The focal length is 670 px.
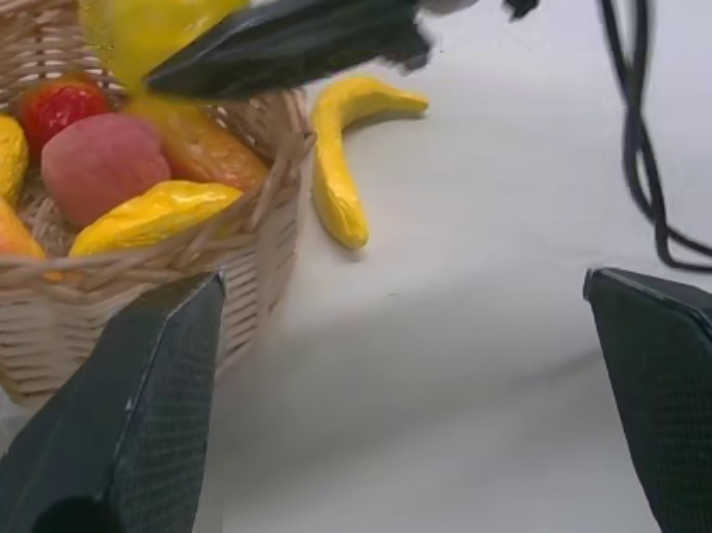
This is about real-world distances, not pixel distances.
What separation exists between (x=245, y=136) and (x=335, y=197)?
6.0cm

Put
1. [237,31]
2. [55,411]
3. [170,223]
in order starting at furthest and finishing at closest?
1. [170,223]
2. [237,31]
3. [55,411]

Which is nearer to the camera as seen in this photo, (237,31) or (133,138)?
(237,31)

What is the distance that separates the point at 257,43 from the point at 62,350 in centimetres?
15.1

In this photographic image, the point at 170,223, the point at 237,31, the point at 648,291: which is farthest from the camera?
the point at 170,223

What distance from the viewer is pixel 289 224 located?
0.291 meters

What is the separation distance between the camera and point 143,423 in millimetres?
65

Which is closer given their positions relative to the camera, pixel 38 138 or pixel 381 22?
pixel 381 22

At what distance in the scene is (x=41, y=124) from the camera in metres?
0.352

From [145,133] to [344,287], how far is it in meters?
0.129

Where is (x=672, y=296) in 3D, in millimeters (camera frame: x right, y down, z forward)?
(39, 4, 84)

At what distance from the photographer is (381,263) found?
36.6cm

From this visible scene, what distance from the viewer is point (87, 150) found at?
0.325m

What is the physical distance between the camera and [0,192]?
32.7 cm

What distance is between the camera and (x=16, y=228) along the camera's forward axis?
0.288m

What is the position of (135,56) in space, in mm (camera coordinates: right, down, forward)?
(-63, -60, 188)

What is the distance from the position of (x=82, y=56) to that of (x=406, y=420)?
264 millimetres

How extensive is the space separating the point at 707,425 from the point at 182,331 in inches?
2.34

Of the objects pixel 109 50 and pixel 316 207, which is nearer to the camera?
pixel 109 50

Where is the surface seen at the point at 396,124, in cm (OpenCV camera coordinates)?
(2.7, -9.5, 44.8)

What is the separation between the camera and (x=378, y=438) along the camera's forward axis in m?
0.299

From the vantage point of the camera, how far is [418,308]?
1.144 ft

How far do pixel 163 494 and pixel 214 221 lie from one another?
170 mm
